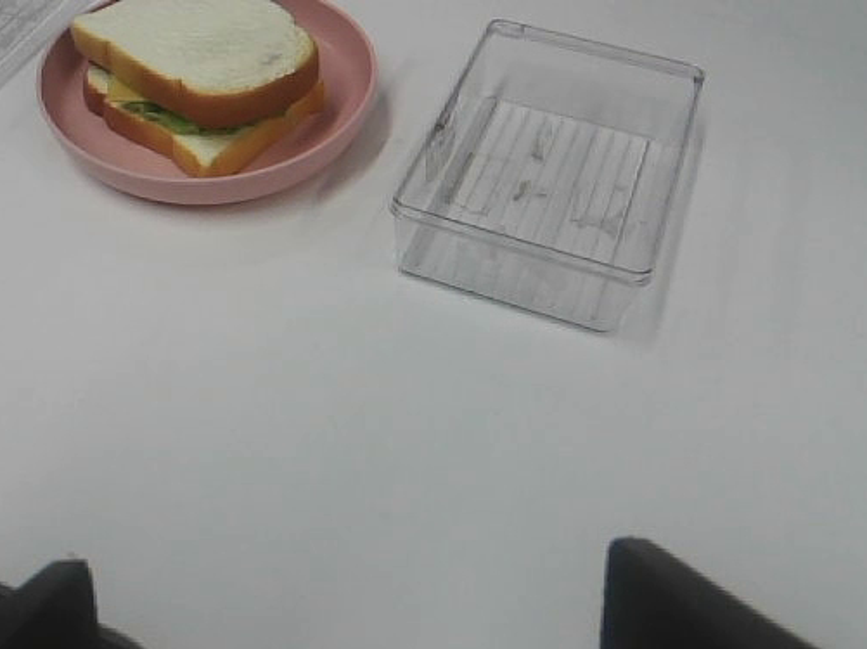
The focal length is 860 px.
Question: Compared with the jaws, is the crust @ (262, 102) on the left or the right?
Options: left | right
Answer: left

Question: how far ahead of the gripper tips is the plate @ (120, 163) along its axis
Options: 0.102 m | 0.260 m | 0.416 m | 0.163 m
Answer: 0.416 m

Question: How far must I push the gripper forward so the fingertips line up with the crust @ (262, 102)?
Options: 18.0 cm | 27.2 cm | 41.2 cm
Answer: 41.2 cm

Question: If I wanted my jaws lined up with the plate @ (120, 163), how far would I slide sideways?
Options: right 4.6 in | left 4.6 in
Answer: left 4.6 in

